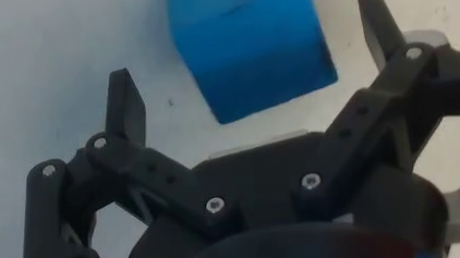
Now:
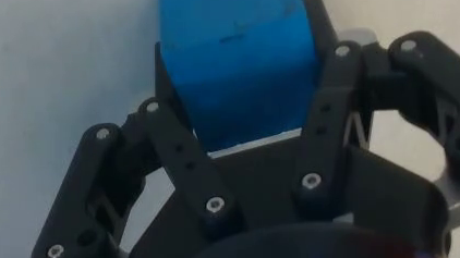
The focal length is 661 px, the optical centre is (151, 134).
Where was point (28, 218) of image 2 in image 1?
[20, 199]
